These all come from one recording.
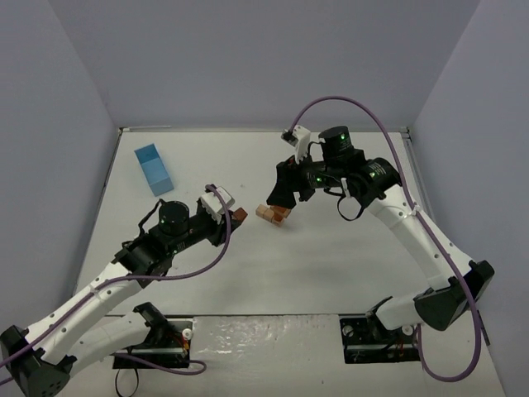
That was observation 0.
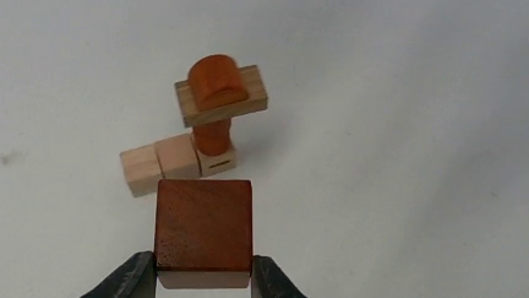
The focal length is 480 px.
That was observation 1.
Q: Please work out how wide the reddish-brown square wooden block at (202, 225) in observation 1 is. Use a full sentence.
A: The span of the reddish-brown square wooden block at (202, 225) in observation 1 from edge to edge is 1.1 inches.
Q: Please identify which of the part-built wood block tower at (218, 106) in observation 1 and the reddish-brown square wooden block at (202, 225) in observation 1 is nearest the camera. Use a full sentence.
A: Of the two, the part-built wood block tower at (218, 106) in observation 1 and the reddish-brown square wooden block at (202, 225) in observation 1, the one nearest the camera is the reddish-brown square wooden block.
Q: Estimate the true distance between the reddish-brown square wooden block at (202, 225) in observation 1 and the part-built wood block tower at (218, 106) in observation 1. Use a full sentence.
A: The distance separating the reddish-brown square wooden block at (202, 225) in observation 1 and the part-built wood block tower at (218, 106) in observation 1 is roughly 7.5 inches.
